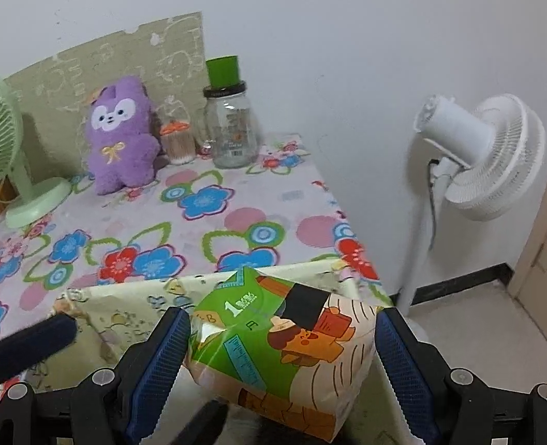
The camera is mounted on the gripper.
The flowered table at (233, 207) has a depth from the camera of 43.4 centimeters.
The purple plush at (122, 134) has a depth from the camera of 49.8 centimeters.
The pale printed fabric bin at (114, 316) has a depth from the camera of 19.1 centimeters.
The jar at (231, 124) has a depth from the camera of 49.2 centimeters.
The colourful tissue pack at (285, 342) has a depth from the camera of 10.8 centimeters.
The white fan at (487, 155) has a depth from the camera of 51.2 centimeters.
